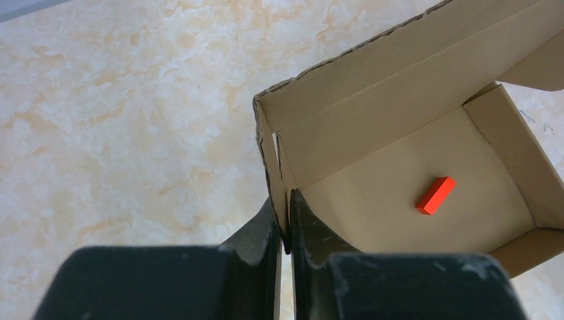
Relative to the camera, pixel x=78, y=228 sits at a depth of 37.1 centimetres.
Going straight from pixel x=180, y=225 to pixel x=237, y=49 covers 24.8 centimetres.
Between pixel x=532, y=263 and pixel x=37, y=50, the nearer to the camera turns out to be pixel x=532, y=263.
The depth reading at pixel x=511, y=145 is 34.2 centimetres.
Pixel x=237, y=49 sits 39.6 centimetres from the camera.
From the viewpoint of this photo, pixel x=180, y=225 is 36.8 centimetres away.
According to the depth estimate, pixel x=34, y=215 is 37.4 centimetres from the camera.
